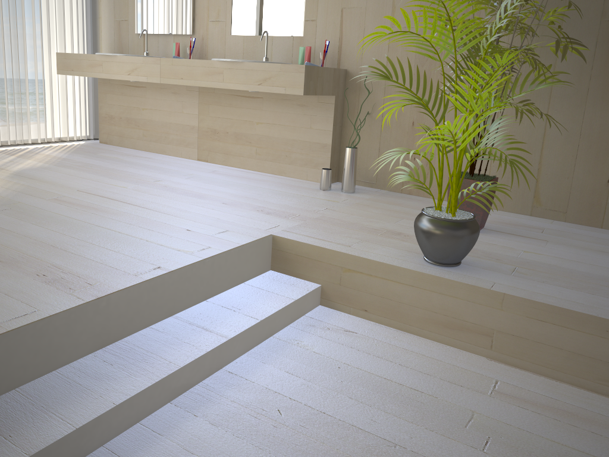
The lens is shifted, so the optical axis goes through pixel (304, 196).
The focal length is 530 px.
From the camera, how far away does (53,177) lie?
328 cm

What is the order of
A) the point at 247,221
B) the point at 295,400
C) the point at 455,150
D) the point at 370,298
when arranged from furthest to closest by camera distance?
the point at 247,221 → the point at 370,298 → the point at 455,150 → the point at 295,400

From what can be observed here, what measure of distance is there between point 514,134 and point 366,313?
154 cm

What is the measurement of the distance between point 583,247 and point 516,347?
34.8 inches

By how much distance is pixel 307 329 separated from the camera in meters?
2.08

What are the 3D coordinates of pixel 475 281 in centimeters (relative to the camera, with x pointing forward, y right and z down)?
(197, 64, 32)

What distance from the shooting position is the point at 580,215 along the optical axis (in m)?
2.93

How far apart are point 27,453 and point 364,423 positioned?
34.3 inches

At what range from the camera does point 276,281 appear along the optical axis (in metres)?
2.30

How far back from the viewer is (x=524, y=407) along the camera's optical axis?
5.43ft

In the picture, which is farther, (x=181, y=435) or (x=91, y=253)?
(x=91, y=253)

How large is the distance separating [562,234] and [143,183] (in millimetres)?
2408

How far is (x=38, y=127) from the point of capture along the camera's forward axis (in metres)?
4.36

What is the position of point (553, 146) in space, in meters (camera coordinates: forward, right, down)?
(2.95, 1.40, -0.28)

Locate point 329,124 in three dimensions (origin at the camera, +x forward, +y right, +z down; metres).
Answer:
(3.53, 0.17, -0.48)

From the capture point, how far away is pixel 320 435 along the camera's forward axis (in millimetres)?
1464

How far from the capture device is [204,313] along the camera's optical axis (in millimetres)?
1948

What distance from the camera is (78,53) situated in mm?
4170

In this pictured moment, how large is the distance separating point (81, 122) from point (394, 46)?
9.66ft

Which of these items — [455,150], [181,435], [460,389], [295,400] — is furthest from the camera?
[455,150]

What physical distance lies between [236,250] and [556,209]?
1904mm

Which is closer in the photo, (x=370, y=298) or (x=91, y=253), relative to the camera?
(x=91, y=253)

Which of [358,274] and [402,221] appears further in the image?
[402,221]
